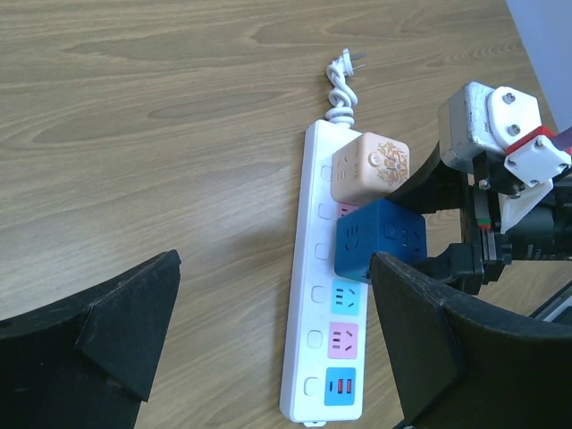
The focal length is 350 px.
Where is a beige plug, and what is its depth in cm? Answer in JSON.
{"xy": [372, 168], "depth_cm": 32.0}
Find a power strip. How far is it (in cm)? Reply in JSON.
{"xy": [304, 376], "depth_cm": 31.9}
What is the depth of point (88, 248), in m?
0.290
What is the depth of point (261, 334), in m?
0.338
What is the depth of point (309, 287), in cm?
33.7
